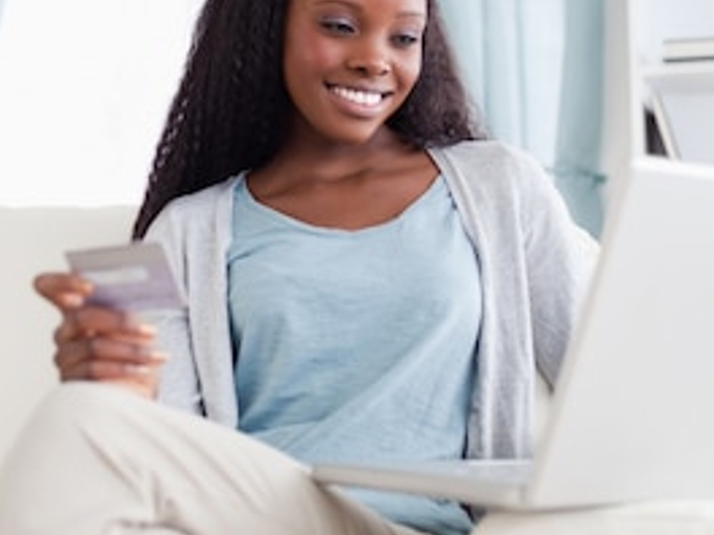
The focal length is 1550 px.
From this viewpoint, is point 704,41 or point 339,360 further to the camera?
point 704,41

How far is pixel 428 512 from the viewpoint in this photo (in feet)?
5.02

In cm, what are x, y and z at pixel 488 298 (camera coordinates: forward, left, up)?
(166, -14, -3)

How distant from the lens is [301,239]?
1725 mm

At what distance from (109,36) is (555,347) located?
2.06 metres

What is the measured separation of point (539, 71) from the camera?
3067mm

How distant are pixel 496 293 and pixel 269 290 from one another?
245mm

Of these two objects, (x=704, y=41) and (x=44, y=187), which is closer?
(x=704, y=41)

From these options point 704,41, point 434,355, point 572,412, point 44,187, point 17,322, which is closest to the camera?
point 572,412

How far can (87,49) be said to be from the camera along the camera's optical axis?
3524mm

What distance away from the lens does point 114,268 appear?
128 centimetres

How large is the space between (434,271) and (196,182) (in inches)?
15.6

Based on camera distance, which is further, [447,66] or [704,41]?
[704,41]

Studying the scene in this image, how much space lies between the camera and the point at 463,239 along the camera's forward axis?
1699mm

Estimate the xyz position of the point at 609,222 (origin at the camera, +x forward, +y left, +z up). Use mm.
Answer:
(1020, -164, 29)

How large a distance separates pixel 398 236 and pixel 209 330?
232mm

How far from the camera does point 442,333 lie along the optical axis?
1.62 m

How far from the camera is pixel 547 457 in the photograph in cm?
109

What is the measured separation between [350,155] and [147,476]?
76 centimetres

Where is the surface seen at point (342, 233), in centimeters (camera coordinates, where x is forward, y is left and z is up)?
(172, 2, 4)

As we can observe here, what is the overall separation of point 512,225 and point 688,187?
676 millimetres

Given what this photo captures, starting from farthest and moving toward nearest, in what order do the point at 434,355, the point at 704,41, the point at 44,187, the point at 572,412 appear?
the point at 44,187, the point at 704,41, the point at 434,355, the point at 572,412

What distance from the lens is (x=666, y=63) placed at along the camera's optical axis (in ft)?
9.74
